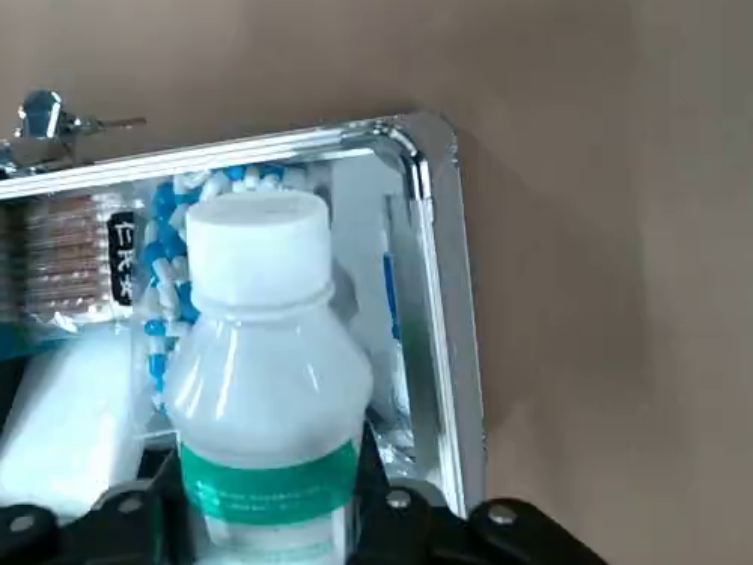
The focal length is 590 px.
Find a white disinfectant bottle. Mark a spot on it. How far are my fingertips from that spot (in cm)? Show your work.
Where the fingertips would meet: pixel (283, 446), depth ≈ 15.6 cm
White disinfectant bottle: pixel (268, 378), depth ≈ 10.8 cm
Forward = object depth − fingertip depth = 10.8 − 15.6 = -4.8 cm
Right of the fingertips ≈ 0.0 cm
Down from the fingertips ≈ -2.9 cm
Total distance = √(forward² + right² + down²) = √((-4.8)² + 0.0² + (-2.9)²) = 5.6 cm
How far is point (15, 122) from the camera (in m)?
0.31
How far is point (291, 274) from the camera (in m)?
0.11
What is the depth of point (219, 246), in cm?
10.6
